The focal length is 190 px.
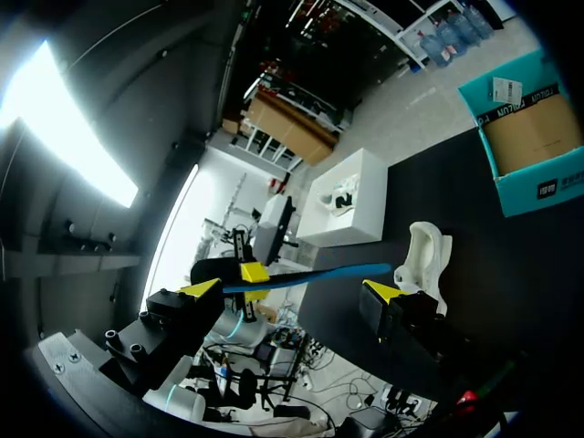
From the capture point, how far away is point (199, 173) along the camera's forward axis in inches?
185.19

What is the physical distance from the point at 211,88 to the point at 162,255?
414.3 cm

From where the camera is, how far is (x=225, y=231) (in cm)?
168.5

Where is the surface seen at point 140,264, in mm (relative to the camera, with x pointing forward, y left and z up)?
(3717, 3927, -1263)

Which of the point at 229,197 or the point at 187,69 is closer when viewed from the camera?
the point at 187,69

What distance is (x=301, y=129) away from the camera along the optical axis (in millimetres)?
3263

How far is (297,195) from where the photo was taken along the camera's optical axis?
4.233 metres

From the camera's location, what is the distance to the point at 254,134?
174.01 inches

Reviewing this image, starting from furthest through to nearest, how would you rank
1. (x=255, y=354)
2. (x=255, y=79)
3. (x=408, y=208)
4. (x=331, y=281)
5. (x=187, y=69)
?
(x=255, y=79), (x=187, y=69), (x=255, y=354), (x=331, y=281), (x=408, y=208)

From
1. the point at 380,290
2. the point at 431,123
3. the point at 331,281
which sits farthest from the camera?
the point at 431,123

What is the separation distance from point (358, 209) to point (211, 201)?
4779 millimetres

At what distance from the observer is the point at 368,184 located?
59.9 cm

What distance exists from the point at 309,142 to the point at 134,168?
357.2 centimetres

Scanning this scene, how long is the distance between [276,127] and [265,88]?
0.831m

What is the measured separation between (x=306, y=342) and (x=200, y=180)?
4.570 m

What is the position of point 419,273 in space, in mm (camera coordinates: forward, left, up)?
(373, -298, -138)

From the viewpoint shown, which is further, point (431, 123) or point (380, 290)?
point (431, 123)

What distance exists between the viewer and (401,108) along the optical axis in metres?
1.901

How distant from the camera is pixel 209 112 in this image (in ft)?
13.471

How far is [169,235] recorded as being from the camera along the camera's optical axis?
4.172 m

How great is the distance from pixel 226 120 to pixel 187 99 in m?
1.259

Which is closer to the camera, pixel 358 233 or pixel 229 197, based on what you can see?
pixel 358 233

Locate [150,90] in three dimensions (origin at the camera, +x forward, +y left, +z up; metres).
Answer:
(2.006, 2.359, 2.046)
